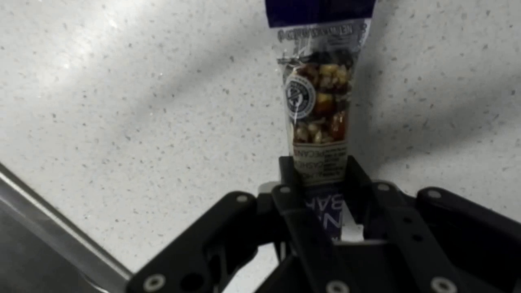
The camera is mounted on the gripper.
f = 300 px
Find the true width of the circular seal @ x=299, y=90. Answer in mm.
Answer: 13 mm
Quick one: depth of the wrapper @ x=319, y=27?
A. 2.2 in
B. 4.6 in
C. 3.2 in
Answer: B.
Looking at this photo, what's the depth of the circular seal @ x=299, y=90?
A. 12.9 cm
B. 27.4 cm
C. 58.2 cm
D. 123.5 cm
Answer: A.
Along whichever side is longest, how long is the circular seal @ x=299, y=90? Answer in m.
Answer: 0.019 m
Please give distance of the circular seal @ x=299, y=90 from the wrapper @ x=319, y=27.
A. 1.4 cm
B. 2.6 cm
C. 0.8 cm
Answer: B.
